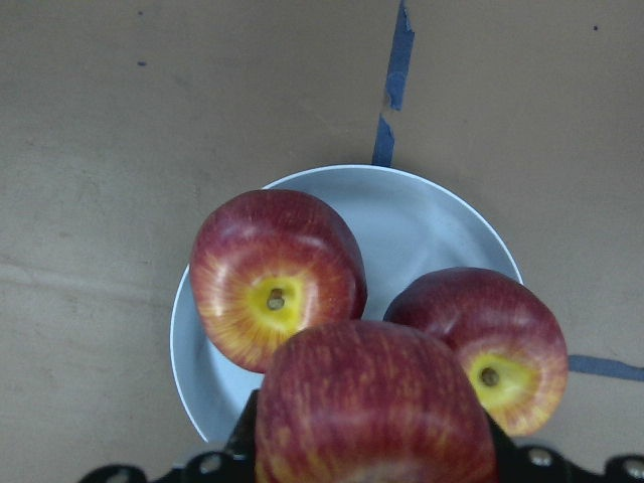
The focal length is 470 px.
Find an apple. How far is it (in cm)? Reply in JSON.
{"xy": [276, 271], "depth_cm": 17.8}
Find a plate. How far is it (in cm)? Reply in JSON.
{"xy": [415, 228], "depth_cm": 24.1}
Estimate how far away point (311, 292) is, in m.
0.18
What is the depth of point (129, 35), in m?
0.23
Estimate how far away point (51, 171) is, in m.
0.24
